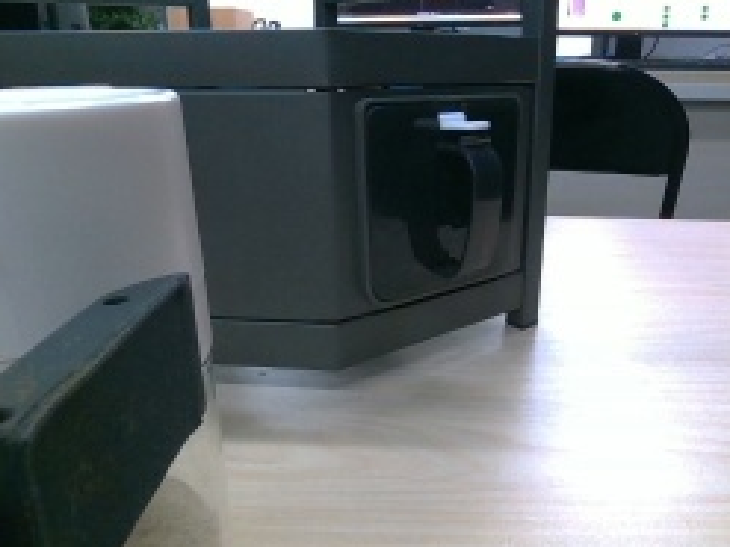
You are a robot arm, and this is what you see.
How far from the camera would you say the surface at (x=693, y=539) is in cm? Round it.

20 cm

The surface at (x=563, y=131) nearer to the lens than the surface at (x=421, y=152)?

no

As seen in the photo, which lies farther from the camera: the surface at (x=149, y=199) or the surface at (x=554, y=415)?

the surface at (x=554, y=415)

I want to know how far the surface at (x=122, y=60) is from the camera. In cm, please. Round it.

26 cm

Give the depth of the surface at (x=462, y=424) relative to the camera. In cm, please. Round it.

27 cm

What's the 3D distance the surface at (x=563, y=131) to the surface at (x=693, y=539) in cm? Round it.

89 cm

